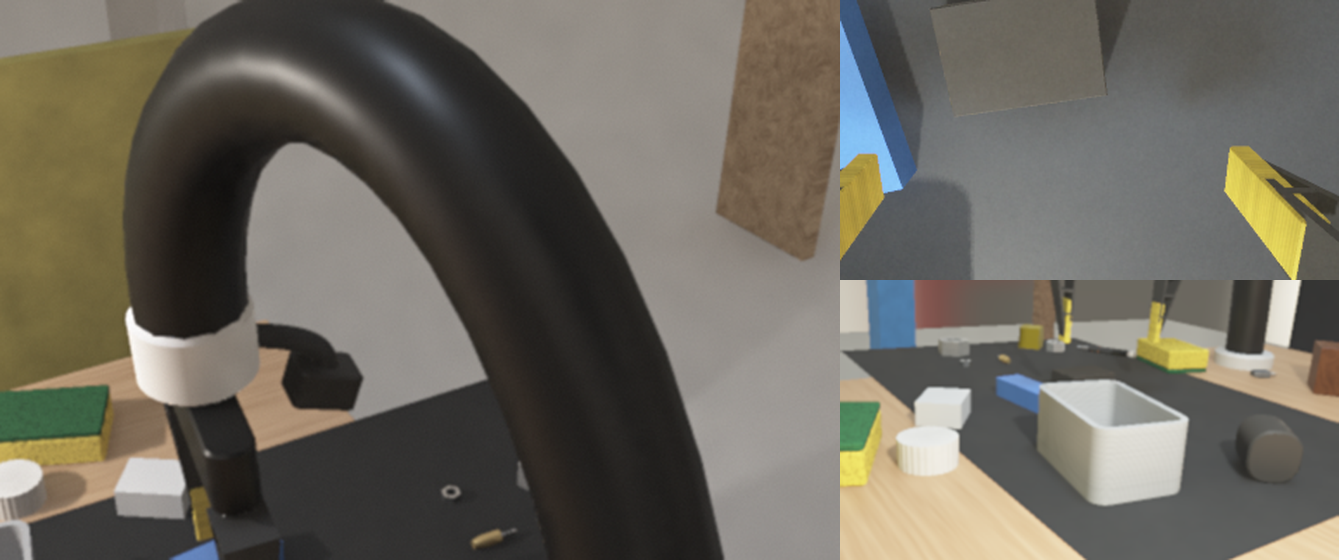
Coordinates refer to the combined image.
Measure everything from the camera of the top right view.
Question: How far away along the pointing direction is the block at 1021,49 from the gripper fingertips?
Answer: 4.1 cm

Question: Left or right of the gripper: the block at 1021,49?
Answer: Left

